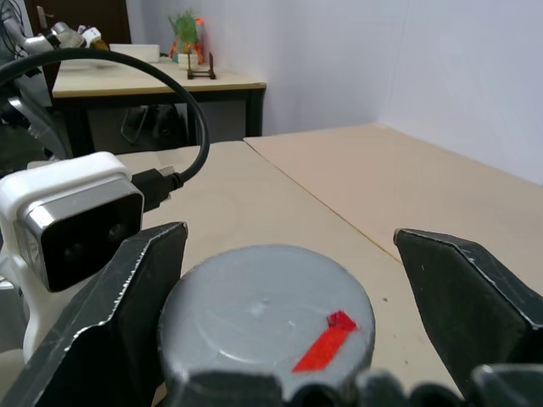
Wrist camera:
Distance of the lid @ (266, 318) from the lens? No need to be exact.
about 67 mm
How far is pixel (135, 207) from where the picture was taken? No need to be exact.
about 137 mm
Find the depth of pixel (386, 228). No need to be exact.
about 429 mm
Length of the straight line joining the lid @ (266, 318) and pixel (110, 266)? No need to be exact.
about 33 mm
